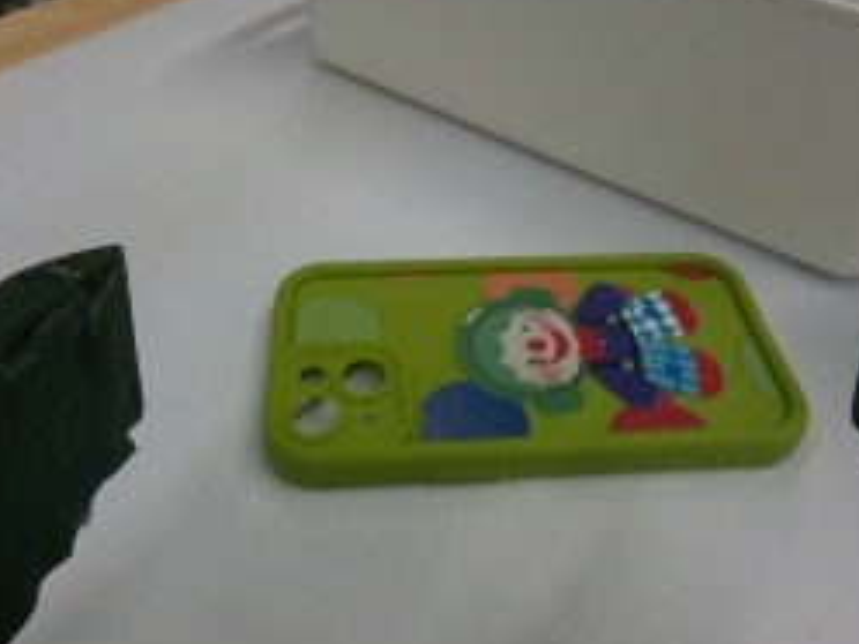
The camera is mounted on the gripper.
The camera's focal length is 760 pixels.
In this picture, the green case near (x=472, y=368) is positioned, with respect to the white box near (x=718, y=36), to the left.
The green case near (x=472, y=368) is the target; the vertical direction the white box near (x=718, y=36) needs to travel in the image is down.
